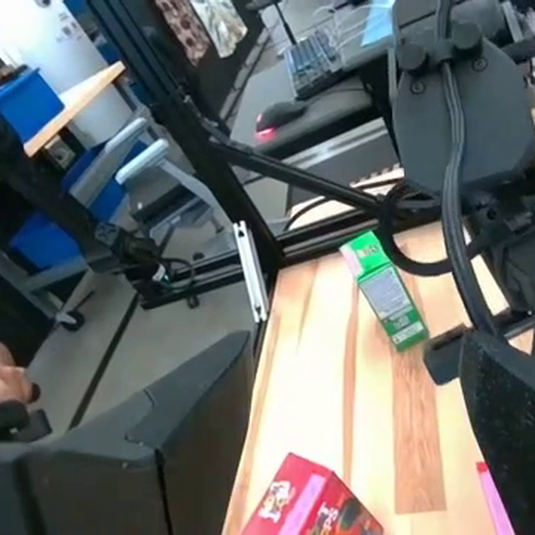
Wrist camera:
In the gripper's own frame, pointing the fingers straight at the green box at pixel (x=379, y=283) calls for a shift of 5.8cm right and 13.2cm down.
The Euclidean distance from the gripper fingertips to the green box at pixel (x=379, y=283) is 39.6cm.
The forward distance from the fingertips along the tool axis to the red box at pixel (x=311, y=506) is 16.5cm.
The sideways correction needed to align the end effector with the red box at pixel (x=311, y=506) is 1.2cm left.
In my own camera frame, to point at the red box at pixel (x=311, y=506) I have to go down.
